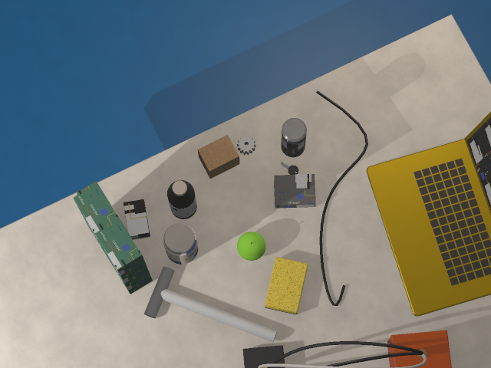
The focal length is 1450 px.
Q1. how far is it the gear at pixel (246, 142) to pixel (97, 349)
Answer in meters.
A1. The segment joining the gear at pixel (246, 142) and pixel (97, 349) has a length of 0.55 metres.

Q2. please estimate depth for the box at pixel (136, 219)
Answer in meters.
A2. The range from the camera to the box at pixel (136, 219) is 3.12 metres.

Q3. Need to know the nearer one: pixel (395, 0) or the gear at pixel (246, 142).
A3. Depth-wise, of pixel (395, 0) and the gear at pixel (246, 142), the nearer is the gear at pixel (246, 142).

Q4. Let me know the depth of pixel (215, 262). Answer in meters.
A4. Pixel (215, 262) appears at a camera distance of 3.13 metres.

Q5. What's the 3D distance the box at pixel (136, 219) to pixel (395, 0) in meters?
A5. The segment joining the box at pixel (136, 219) and pixel (395, 0) has a length of 1.42 metres.

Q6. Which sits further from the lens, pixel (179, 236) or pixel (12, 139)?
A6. In this photo, of pixel (12, 139) and pixel (179, 236), the more distant one is pixel (12, 139).

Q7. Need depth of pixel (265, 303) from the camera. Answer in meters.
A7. In camera coordinates, pixel (265, 303) has a depth of 3.08 metres.

